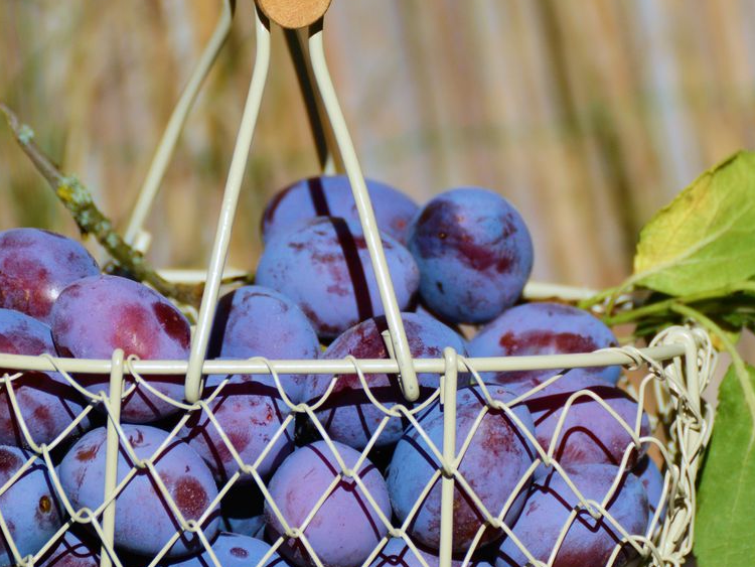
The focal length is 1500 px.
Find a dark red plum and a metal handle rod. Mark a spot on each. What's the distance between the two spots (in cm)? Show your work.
Dark red plum: at (477, 466), depth ≈ 40.7 cm
Metal handle rod: at (225, 211), depth ≈ 40.8 cm
Offset across the image ≈ 9.7 cm
Depth offset = 40.8 − 40.7 = 0.1 cm
Distance = √(offset across the image² + depth offset²) = √(9.7² + 0.1²) = 9.7 cm
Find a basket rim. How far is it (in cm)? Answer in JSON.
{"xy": [259, 366], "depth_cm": 38.4}
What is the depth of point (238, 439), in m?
0.41
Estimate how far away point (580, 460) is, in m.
0.44
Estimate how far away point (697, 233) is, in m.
0.55
